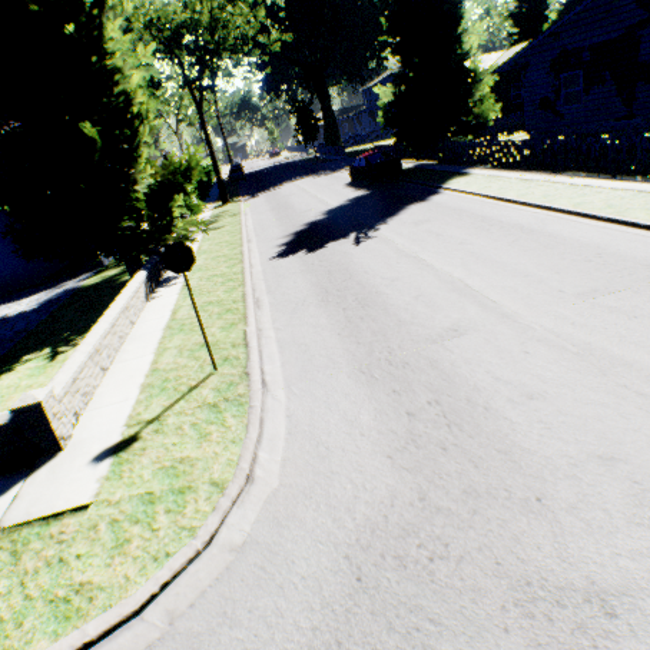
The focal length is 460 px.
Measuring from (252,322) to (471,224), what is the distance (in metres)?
7.57

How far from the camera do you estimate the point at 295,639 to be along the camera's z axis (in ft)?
12.3

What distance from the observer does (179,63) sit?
28159 millimetres

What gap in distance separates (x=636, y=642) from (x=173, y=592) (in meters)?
3.58

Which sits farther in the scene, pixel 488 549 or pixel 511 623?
pixel 488 549

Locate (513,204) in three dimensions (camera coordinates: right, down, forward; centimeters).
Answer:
(607, -396, 1464)

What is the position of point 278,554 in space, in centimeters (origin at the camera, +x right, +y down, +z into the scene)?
(-44, 210, 448)

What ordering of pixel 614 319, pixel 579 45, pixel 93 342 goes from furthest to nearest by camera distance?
1. pixel 579 45
2. pixel 93 342
3. pixel 614 319

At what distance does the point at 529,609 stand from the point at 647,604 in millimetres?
785

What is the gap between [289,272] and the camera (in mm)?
12974

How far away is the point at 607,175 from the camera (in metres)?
14.9

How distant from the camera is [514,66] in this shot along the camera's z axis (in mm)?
23405

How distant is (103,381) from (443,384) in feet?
20.4

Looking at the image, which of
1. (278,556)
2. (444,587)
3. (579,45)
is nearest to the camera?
(444,587)

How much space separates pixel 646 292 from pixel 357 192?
717 inches

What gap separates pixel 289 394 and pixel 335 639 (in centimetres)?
365

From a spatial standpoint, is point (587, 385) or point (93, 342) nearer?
point (587, 385)

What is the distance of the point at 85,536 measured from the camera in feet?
16.8

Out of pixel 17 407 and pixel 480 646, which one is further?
pixel 17 407

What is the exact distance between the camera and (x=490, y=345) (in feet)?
23.1

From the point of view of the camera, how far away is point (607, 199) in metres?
12.4

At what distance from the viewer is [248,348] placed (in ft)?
28.2

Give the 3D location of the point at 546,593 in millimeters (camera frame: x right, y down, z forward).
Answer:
(1639, 1971, 3674)
